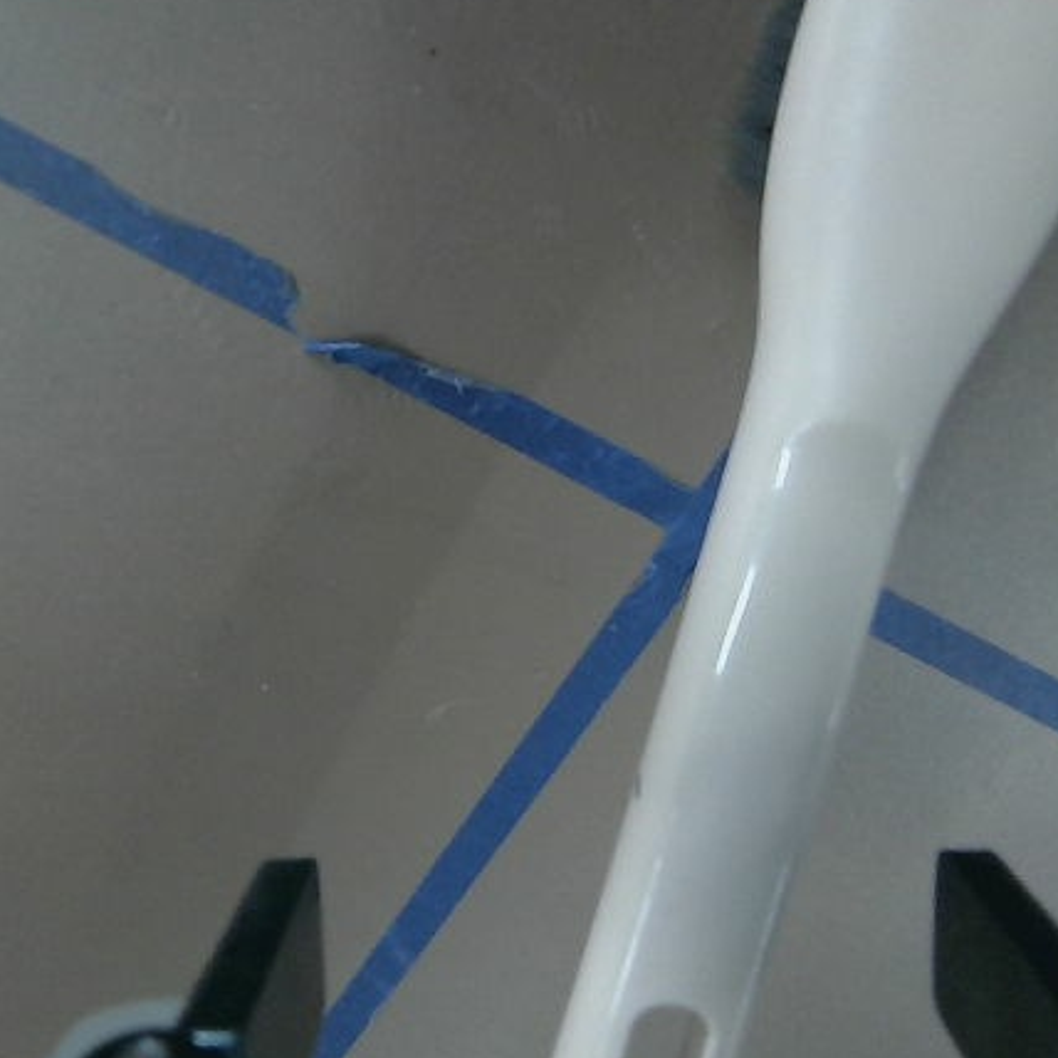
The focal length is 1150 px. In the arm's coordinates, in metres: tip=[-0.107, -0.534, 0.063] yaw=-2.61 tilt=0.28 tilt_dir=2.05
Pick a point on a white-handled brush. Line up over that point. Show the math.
White-handled brush: pixel (982, 13)
Going straight down, the gripper lands at: (624, 894)
Offset right in the picture ≈ 0.039 m
Offset up in the picture ≈ 0.113 m
Picture right, in the arm's axes = (cos(yaw), sin(yaw)) = (cos(-2.61), sin(-2.61)) = (-0.862, -0.507)
Picture up, in the arm's axes = (-sin(yaw), cos(yaw)) = (0.507, -0.862)
Move = offset right × picture right + offset up × picture up = 0.039 × (-0.862, -0.507) + 0.113 × (0.507, -0.862) = (0.024, -0.117) m
New position = tip + move = (-0.107, -0.534) + (0.024, -0.117) = (-0.083, -0.651) m
Distance to move = √(0.024² + (-0.117)²) = 0.119 m
Lined up before moving (within 0.02 m)? 0.119 ≥ 0.02, so no
